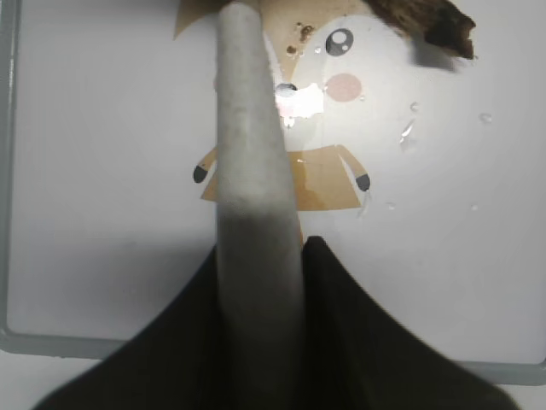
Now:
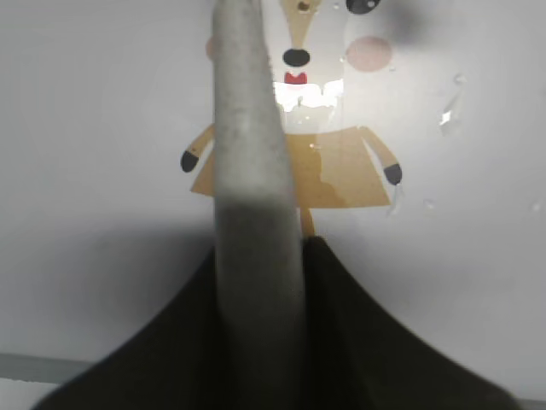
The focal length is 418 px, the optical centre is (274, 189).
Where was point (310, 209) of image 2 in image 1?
[298, 212]
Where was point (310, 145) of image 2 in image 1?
[298, 160]
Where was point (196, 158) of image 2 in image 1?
[206, 171]
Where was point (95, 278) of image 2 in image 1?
[120, 269]
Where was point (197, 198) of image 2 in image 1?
[206, 204]
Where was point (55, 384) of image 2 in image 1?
[85, 360]
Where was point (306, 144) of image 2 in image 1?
[294, 159]
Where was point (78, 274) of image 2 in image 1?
[107, 267]
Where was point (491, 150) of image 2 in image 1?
[440, 164]
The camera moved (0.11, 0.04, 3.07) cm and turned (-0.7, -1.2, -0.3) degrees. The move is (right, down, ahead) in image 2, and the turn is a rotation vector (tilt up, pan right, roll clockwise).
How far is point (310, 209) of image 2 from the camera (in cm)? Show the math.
In image 1: (298, 212)
Lens distortion: small
Without the rotation = (298, 212) rotated by (0.7, 1.2, 0.3) degrees = (307, 207)
Disparity in x = 307 − 310 = -3 px, too small to triangulate
Estimated depth ≈ 13.1 cm
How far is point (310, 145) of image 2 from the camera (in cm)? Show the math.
In image 1: (298, 160)
Lens distortion: small
Without the rotation = (298, 160) rotated by (0.7, 1.2, 0.3) degrees = (307, 155)
Disparity in y = 155 − 145 = 10 px
Pixels from centre = 155 − 189 = -34 px
Depth = (focal length × move down − pixels from centre × move ahead) / disparity = (418 × 0.04 − (-34) × 3.07) / 10 = (16.72 − (-104.38)) / 10 = 121.1 / 10 = 12.1 cm
